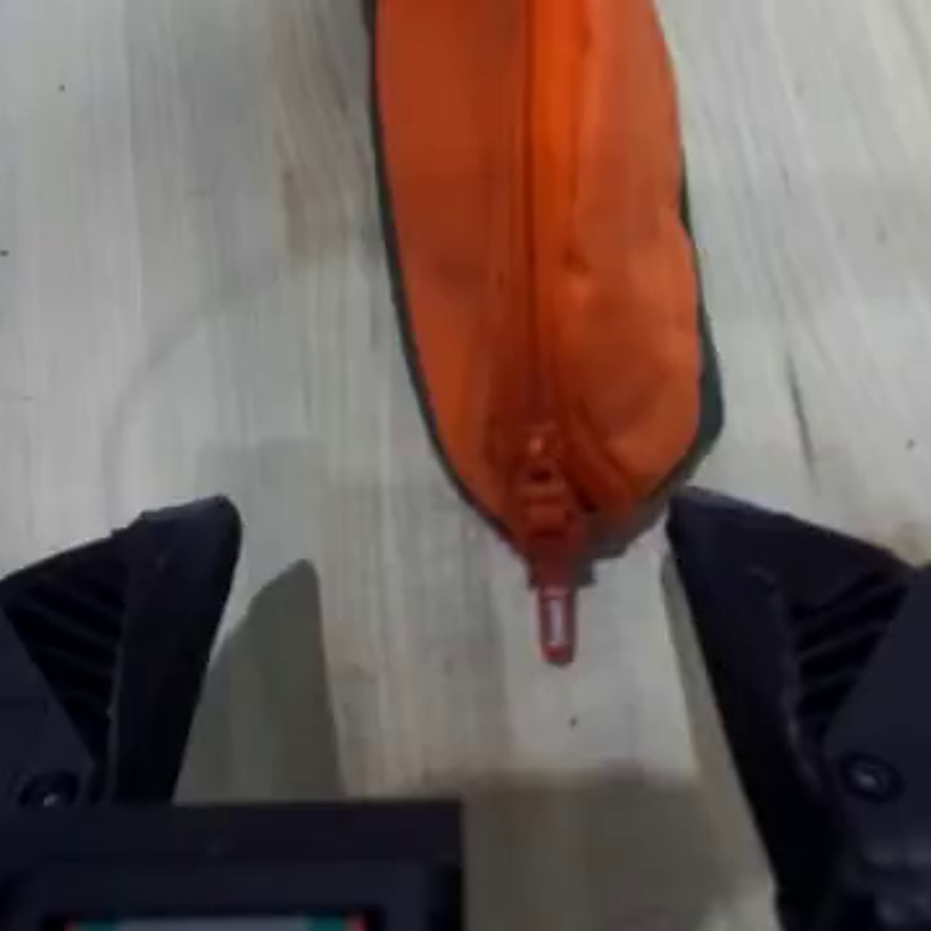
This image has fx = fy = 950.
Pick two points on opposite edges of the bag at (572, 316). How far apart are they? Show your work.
Real size ~ 7.4 cm
Opposite edges: (406, 341), (698, 298)
Apparent size = sqrt((698 - 406)**2 + (341 - 298)**2) = 295 px
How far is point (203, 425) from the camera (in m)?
0.274
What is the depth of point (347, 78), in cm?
29.7
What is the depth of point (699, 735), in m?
0.243
